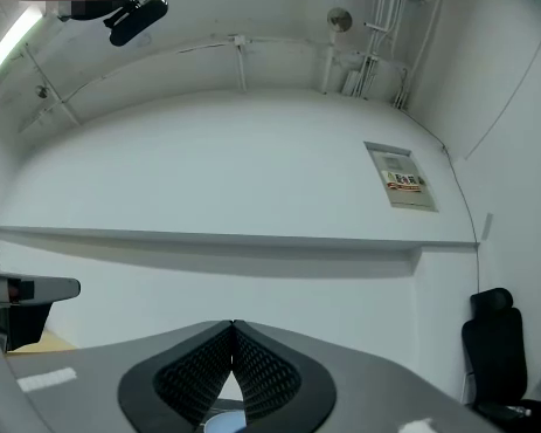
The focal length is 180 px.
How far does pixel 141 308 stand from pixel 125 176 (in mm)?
866

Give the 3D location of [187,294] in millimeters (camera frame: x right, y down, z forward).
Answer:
(-403, 387, 753)

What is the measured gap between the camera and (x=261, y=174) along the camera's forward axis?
967mm

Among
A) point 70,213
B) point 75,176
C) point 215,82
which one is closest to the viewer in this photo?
point 70,213

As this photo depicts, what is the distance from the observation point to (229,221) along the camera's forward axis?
2.631 ft

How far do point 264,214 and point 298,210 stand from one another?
16.7 centimetres

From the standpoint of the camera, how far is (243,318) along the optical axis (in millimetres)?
725

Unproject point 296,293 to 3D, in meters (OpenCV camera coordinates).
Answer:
(0.134, 0.368, 0.817)

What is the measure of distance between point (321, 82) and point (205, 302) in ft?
6.840

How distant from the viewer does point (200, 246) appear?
0.898m

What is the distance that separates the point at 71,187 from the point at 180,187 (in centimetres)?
107.4

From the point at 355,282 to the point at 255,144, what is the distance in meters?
0.991

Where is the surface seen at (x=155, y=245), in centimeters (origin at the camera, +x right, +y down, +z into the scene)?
(-66.2, 15.9, 87.4)

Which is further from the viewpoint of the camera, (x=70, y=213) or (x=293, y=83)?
(x=293, y=83)

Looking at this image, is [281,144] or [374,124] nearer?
[281,144]

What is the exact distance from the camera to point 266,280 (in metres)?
0.837

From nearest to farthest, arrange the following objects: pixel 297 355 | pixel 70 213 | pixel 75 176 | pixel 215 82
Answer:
1. pixel 297 355
2. pixel 70 213
3. pixel 75 176
4. pixel 215 82

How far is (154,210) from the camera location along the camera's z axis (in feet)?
2.639

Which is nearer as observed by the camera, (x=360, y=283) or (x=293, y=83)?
(x=360, y=283)

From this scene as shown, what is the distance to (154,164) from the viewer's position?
984 millimetres

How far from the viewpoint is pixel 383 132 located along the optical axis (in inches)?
52.94

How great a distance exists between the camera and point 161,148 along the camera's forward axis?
1.073 m

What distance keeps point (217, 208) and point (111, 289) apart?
793mm
